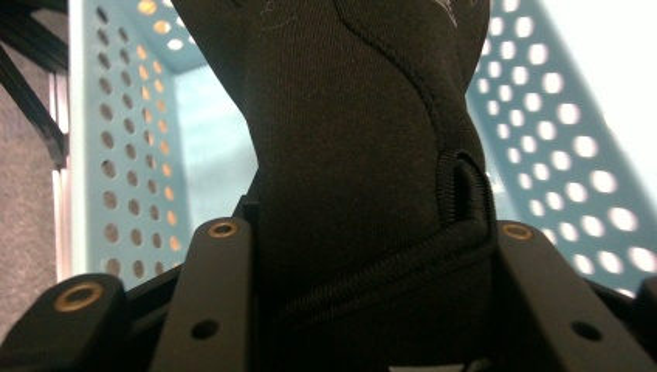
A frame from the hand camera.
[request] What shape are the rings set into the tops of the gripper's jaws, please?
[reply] The rings are circular.
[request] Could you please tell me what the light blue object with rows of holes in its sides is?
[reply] A plastic basket
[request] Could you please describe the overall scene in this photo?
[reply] A dark fabric item with stitched seams is held between the gripper's black jaws in the foreground. Behind it is a light blue plastic container with perforated sides, resting near a bright white surface. A patch of greyish carpet is visible at the left edge.
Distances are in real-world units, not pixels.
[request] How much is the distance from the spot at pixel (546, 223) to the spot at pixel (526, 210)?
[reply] 1.4 centimeters
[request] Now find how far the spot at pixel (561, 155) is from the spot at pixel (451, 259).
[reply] 12.1 centimeters
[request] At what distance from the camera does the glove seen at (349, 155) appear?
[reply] 7.0 centimeters
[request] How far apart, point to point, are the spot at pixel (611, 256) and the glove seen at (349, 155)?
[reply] 13.5 centimeters
